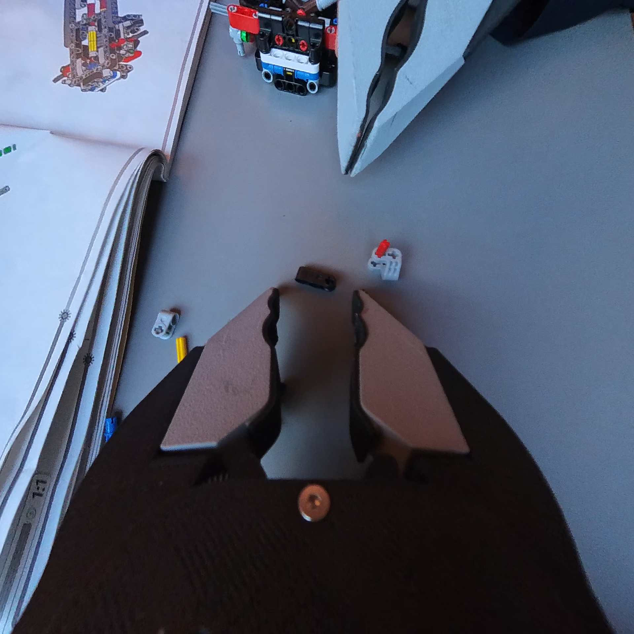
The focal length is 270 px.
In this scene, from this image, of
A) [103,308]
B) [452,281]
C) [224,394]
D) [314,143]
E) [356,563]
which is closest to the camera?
[356,563]

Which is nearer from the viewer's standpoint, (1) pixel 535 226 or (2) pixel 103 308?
(2) pixel 103 308

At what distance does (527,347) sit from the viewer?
14.9 centimetres

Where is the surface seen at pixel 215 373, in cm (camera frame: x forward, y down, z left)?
(8.2, 1.8, 3.1)

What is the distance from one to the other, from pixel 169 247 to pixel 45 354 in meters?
0.079

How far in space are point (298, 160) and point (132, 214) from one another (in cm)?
10.5

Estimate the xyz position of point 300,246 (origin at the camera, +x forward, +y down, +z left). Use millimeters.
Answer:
(162, -43, 10)

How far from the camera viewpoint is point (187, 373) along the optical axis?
0.082m

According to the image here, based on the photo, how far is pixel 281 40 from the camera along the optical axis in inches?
6.48

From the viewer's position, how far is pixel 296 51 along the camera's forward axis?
168 millimetres

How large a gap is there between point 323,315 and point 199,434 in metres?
0.098

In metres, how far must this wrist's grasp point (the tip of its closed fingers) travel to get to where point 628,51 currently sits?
0.297

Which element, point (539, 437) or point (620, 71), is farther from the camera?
point (620, 71)

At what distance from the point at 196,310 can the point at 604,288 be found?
9.37 inches

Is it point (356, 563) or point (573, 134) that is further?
point (573, 134)

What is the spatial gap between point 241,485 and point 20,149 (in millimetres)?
229

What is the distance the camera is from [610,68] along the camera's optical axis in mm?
193

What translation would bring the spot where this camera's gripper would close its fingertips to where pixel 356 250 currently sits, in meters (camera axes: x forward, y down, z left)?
(0.009, -0.025, -0.024)

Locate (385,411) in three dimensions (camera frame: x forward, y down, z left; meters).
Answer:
(0.071, 0.025, -0.018)

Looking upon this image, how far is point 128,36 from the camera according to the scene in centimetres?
19.2

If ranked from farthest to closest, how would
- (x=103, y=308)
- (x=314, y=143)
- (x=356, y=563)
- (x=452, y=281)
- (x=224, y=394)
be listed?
(x=314, y=143) → (x=452, y=281) → (x=103, y=308) → (x=224, y=394) → (x=356, y=563)

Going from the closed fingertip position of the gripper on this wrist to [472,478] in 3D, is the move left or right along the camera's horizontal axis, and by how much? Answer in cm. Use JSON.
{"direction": "right", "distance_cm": 3.4}

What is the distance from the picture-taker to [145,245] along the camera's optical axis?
0.529 ft

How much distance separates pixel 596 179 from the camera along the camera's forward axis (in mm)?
173

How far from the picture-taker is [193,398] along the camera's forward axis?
0.075m

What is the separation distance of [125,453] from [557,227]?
0.237 metres

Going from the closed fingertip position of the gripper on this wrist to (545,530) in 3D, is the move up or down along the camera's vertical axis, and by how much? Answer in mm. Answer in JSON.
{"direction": "down", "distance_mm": 55}
